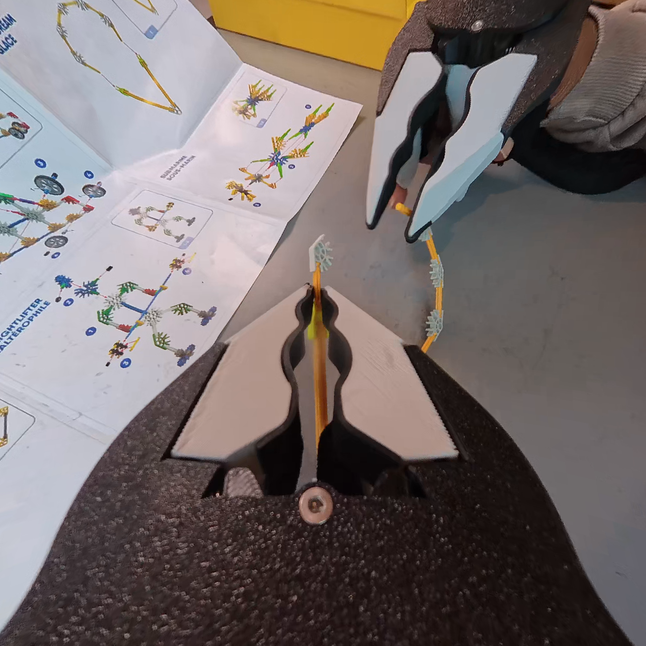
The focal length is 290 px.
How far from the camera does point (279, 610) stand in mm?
41

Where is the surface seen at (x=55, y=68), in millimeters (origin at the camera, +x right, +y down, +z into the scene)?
(-214, -205, 231)

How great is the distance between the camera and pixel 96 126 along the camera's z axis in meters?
0.256

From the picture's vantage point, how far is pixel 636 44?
19.8cm

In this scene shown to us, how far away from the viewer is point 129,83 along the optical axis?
26.8cm

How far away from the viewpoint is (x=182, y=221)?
247mm

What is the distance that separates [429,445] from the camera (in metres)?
0.067

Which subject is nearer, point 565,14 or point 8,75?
point 565,14

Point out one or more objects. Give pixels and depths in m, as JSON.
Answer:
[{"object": "small grey toothed connector", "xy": [322, 254], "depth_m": 0.157}, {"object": "thin orange plastic rod", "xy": [320, 382], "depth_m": 0.146}, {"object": "glossy folded instruction sheet", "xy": [124, 235], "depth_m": 0.239}, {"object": "grey table", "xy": [538, 386], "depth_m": 0.186}]

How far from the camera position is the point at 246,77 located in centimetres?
32.0

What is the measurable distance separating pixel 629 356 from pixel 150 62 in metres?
0.465

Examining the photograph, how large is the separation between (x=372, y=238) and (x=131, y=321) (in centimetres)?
19.1

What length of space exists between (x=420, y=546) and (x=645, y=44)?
341 millimetres

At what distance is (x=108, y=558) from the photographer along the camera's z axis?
1.91 inches

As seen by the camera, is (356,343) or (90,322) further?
(90,322)

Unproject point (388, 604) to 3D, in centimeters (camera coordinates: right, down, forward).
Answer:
(0.9, 4.0, 4.2)

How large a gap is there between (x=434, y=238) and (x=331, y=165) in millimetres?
124

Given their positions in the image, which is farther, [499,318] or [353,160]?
[353,160]
